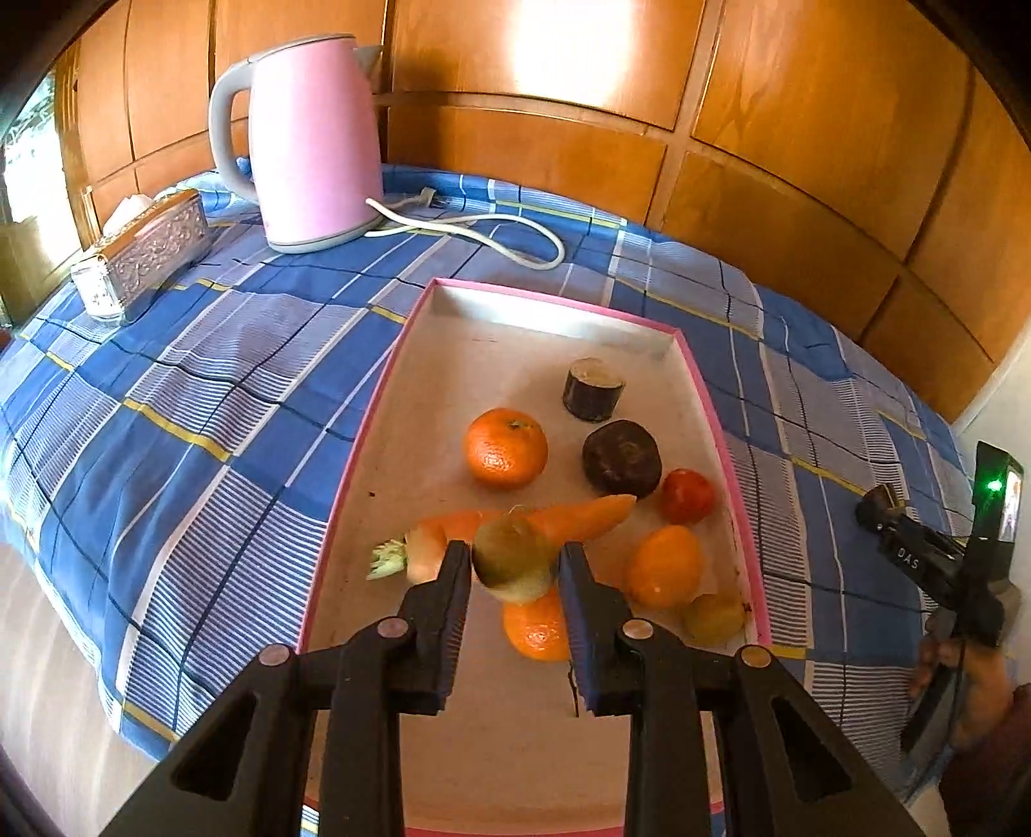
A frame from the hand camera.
Q1. Hit the pink electric kettle sideways toward the nearest side edge of the frame. Which way is that, left or right?
A1. Left.

Q2. If a point cloud filter discards everything nearer than a cutoff distance, which of the pink electric kettle or the carrot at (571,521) could survive while the other is cut?
A2. The pink electric kettle.

Q3. Suppose a depth sensor's output is colored so far things are bright and near things are dark. Which of the carrot or the pink electric kettle shows up brighter?
A3. The pink electric kettle.

Q4. To put the pink electric kettle at the image centre by sliding the object itself, should it move left or right?
A4. Right.

